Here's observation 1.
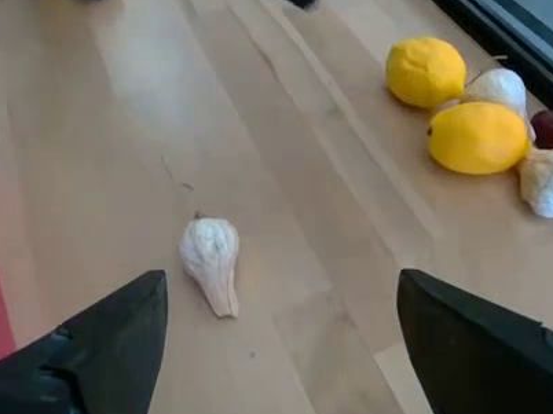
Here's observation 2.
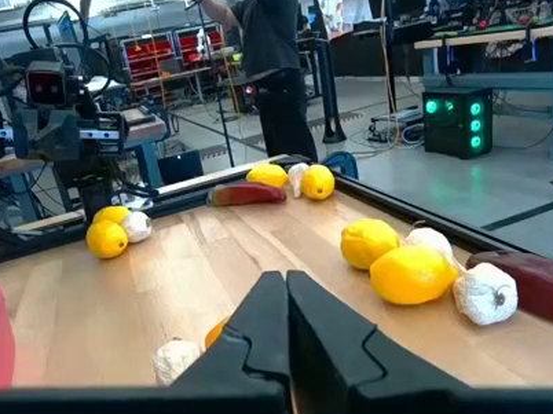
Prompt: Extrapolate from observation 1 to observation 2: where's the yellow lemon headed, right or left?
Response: Left

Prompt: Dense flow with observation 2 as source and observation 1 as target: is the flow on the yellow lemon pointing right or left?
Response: Right

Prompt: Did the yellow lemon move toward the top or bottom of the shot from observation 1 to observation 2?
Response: Bottom

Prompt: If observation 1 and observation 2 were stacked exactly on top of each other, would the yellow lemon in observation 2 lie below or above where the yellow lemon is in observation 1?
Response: Below

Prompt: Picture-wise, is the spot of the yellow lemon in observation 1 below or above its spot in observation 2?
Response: Above

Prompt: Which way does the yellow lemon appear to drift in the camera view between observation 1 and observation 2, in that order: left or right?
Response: Left

